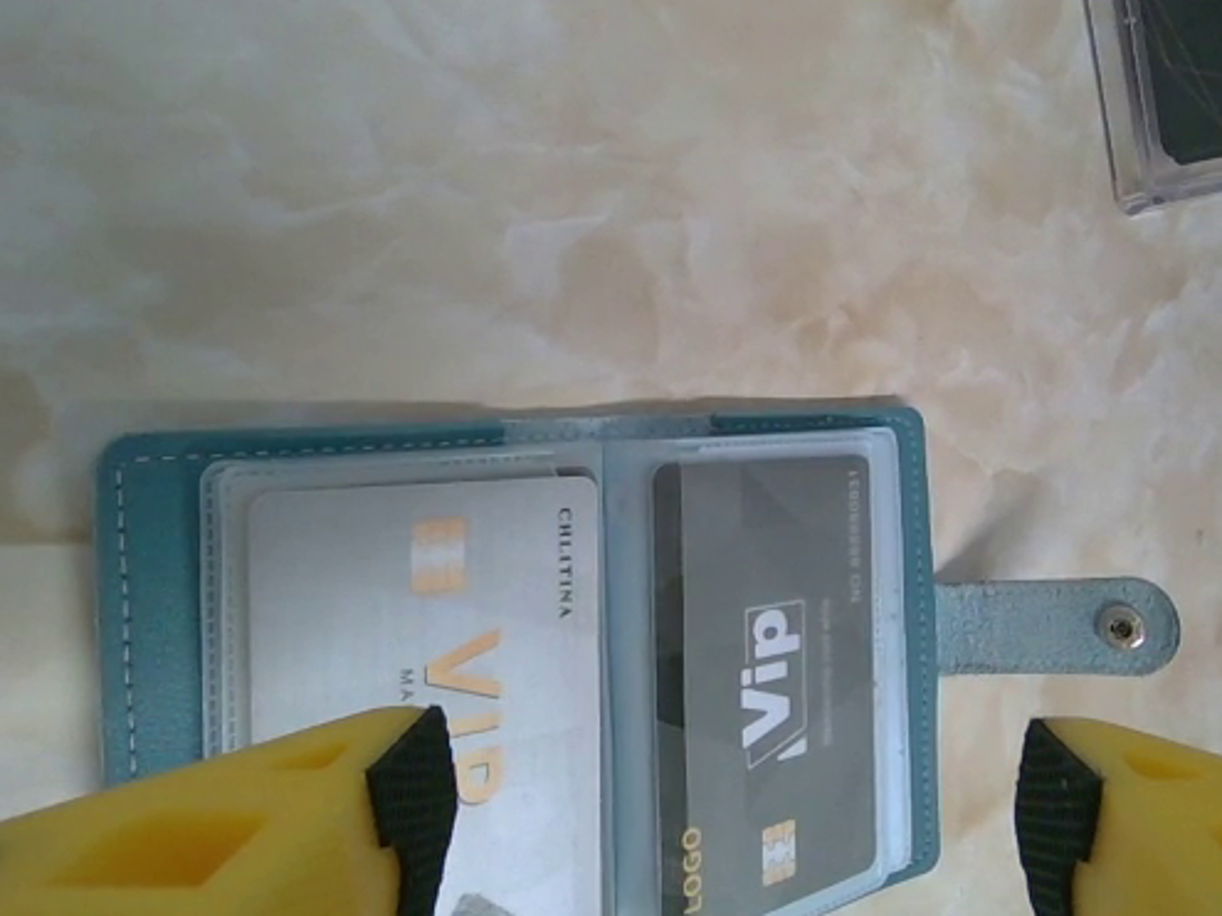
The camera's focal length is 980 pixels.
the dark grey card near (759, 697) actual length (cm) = 9
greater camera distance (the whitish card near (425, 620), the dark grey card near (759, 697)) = dark grey card
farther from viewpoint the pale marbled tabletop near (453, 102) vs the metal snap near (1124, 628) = metal snap
